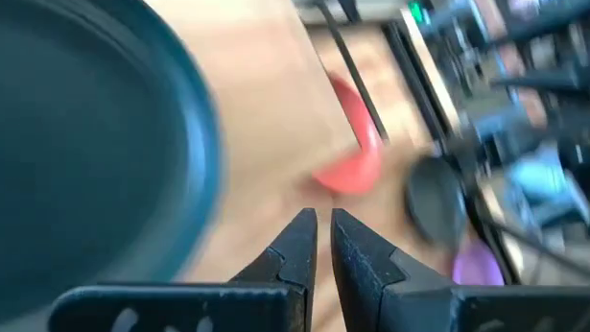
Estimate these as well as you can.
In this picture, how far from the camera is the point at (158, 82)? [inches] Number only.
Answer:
8.0
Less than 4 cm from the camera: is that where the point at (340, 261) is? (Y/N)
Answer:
N
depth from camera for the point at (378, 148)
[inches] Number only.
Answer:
22.0
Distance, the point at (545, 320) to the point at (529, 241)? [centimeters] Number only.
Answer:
80.6
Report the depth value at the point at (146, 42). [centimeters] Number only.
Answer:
19.8
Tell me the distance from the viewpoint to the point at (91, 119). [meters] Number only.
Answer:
0.185
